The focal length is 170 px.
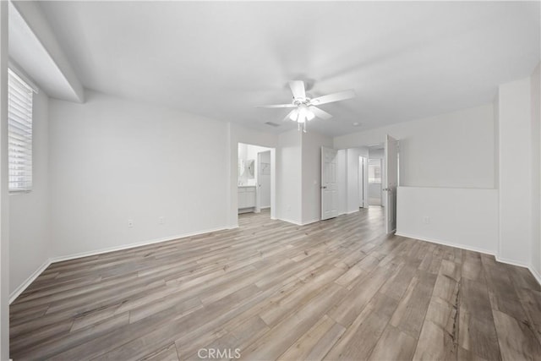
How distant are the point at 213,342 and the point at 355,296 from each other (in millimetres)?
1363

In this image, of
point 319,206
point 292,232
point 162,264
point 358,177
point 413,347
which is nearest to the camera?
point 413,347

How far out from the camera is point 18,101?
6.11ft

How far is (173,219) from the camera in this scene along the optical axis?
339 cm

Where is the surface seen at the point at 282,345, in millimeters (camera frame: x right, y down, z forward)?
(87, 1168, 1229)

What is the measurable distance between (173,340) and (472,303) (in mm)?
2679

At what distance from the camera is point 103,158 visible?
273 cm

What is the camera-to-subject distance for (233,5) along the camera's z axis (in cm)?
133

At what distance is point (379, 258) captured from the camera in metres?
2.60

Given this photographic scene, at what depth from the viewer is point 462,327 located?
54.3 inches

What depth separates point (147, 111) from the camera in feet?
10.2

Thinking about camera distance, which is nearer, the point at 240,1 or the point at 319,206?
the point at 240,1

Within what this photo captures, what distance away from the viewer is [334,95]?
2.15m

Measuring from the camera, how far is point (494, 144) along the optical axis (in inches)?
118

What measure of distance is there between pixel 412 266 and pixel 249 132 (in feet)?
13.2

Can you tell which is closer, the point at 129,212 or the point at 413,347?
the point at 413,347

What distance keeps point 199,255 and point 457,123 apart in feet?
17.3

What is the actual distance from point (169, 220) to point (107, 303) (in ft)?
5.80

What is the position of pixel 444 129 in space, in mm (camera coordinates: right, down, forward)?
(3511, -1025, 3504)

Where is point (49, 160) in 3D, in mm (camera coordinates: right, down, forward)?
(-3048, -280, 2391)

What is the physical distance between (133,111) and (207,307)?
3249 mm

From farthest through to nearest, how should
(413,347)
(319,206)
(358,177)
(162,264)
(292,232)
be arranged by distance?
1. (358,177)
2. (319,206)
3. (292,232)
4. (162,264)
5. (413,347)

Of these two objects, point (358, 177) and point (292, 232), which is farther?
point (358, 177)
